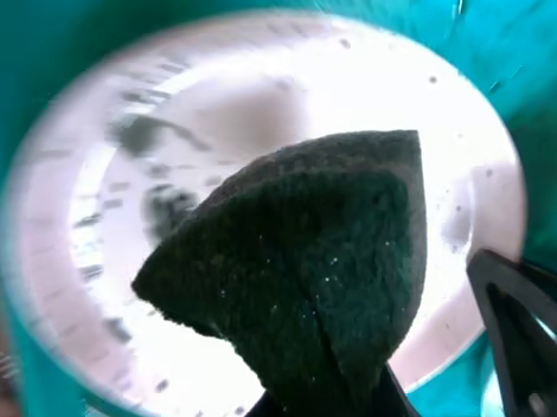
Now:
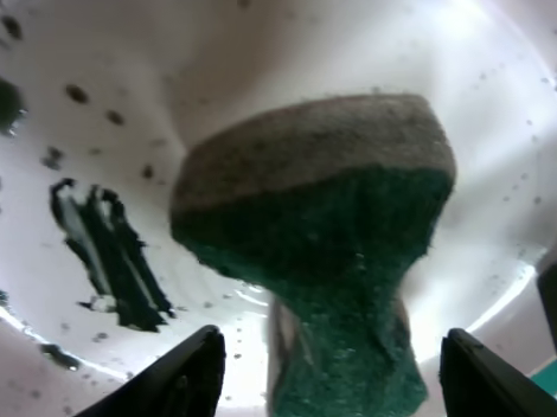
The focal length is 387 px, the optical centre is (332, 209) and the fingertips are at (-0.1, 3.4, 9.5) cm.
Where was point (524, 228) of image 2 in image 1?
[453, 229]
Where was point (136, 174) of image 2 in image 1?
[203, 182]
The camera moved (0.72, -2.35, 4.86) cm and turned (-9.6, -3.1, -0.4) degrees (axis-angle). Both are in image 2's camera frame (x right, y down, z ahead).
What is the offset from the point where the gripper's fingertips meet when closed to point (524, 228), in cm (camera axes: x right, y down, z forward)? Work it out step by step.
In image 1: (453, 229)
Lens distortion: small
Without the rotation = (453, 229) rotated by (9.6, 3.1, 0.4) degrees = (477, 165)
Shift in y = 165 - 228 = -63 px
Pixels from centre = 165 - 209 = -44 px
Depth = (focal length · move down - pixels from centre · move ahead) / shift = (387 · (-2.35) - (-44) · 4.86) / (-63) = (-909.45 - (-213.84)) / (-63) = -695.61 / (-63) = 11.0 cm
Right of the camera = (x - centre x) · depth / focal length = (524 - 332) · 11.0 / 387 = 5.5 cm
Down from the camera = (y - centre y) · depth / focal length = (228 - 209) · 11.0 / 387 = 0.5 cm
Offset = (right, down, depth) - fingertips = (5.5, 0.5, 11.0) - (-0.1, 3.4, 9.5) = (5.6, -2.9, 1.5) cm
Between the fingers? no
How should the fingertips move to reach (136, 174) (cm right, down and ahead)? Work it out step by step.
In image 1: (203, 182)
Lens distortion: small
Without the rotation = (203, 182) rotated by (9.6, 3.1, 0.4) degrees = (223, 116)
Shift in x = 223 - 136 = 87 px
Pixels from centre = 223 - 332 = -109 px
Depth = (focal length · move right - pixels from centre · move ahead) / shift = (387 · 0.72 - (-109) · 4.86) / 87 = (278.64 - (-529.74)) / 87 = 808.38 / 87 = 9.3 cm
Right of the camera = (x - centre x) · depth / focal length = (136 - 332) · 9.3 / 387 = -4.7 cm
Down from the camera = (y - centre y) · depth / focal length = (174 - 209) · 9.3 / 387 = -0.8 cm
Offset = (right, down, depth) - fingertips = (-4.7, -0.8, 9.3) - (-0.1, 3.4, 9.5) = (-4.6, -4.2, -0.2) cm
Between the fingers? no
